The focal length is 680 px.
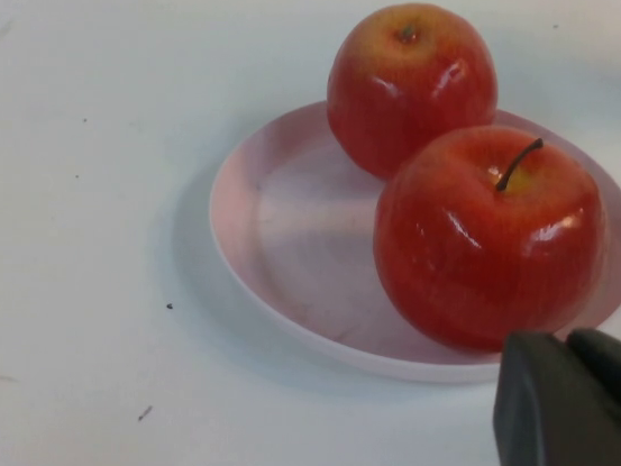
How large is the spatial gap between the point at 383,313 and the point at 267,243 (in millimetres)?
65

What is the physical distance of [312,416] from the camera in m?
0.245

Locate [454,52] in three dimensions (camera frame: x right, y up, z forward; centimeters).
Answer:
(6.1, 7.7, 29.1)

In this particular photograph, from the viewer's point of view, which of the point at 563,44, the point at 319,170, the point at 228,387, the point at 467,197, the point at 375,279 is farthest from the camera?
the point at 563,44

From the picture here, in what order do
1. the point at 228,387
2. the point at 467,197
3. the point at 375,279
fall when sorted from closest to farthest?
the point at 467,197, the point at 228,387, the point at 375,279

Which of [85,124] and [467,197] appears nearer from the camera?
[467,197]

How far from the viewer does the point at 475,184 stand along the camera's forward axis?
227 mm

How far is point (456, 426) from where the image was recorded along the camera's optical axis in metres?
0.243

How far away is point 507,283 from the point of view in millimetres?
221

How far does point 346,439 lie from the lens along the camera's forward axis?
0.238 metres

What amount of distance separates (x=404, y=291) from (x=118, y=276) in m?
0.130

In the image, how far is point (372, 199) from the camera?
334mm

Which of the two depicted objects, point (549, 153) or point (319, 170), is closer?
point (549, 153)

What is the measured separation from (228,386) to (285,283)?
0.182ft

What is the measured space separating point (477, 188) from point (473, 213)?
10 mm

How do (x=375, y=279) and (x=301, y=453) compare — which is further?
(x=375, y=279)

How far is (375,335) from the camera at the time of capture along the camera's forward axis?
0.271 m

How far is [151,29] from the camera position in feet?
1.557

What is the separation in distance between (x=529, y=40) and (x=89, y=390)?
363 mm

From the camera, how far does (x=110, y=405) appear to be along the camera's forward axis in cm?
24.8

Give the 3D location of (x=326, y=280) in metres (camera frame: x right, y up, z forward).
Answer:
(0.007, -0.020, 0.293)

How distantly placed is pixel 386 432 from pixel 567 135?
218 mm

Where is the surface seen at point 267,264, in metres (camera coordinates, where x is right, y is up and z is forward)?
(-0.019, -0.014, 0.299)
